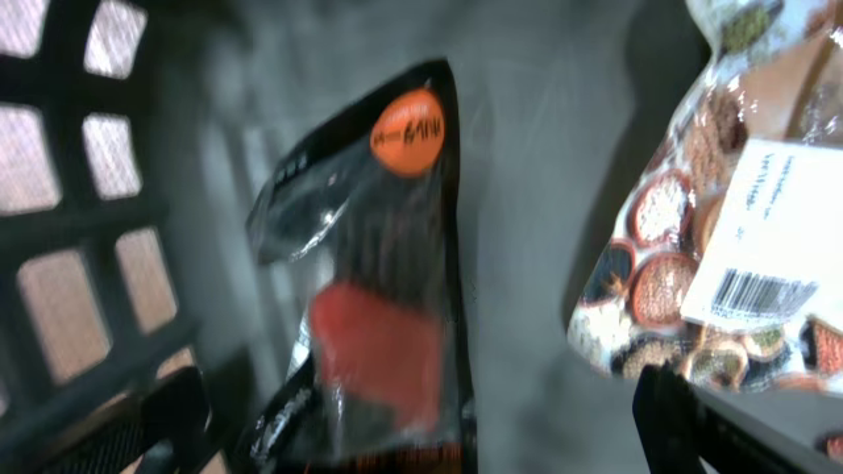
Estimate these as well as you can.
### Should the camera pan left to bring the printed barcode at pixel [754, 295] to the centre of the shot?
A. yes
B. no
B. no

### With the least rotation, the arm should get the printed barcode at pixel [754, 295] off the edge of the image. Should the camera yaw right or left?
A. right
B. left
B. left

